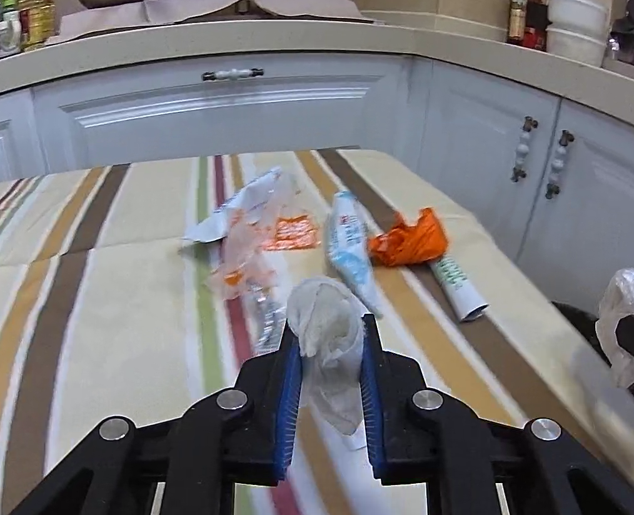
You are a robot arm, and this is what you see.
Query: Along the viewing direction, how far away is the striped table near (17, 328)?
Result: That's 22 cm.
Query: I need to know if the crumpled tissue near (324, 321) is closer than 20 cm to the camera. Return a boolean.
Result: True
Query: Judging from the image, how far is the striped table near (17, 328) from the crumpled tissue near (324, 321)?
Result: That's roughly 24 cm.
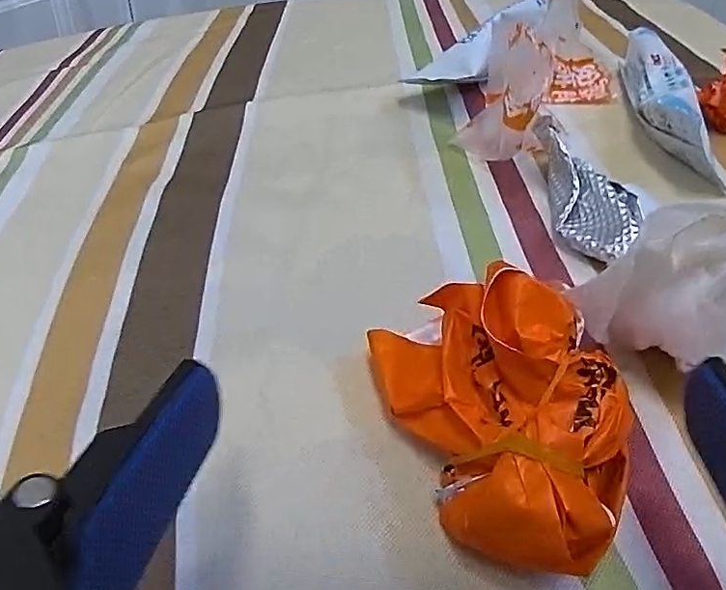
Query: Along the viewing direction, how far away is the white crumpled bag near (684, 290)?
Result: That's 13 cm.
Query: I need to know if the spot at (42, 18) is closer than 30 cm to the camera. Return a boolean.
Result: False
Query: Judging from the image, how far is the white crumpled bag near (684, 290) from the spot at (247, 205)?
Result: That's roughly 18 cm.
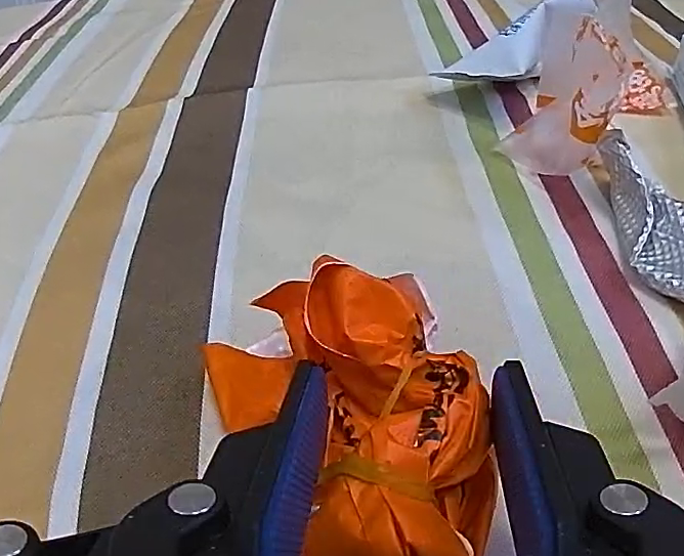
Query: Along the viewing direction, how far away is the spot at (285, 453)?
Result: That's 9 cm.
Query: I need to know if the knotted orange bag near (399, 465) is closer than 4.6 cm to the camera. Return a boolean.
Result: False
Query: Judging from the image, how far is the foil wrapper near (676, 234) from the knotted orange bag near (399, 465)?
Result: That's roughly 13 cm.
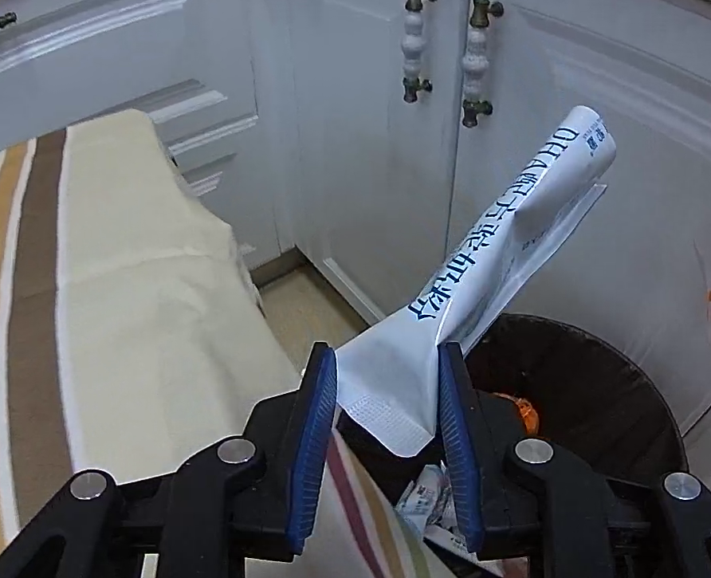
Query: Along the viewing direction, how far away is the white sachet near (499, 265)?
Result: That's 13 cm.
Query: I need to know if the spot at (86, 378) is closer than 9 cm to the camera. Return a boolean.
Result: False
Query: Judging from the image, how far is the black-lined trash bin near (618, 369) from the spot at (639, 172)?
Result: That's roughly 17 cm.
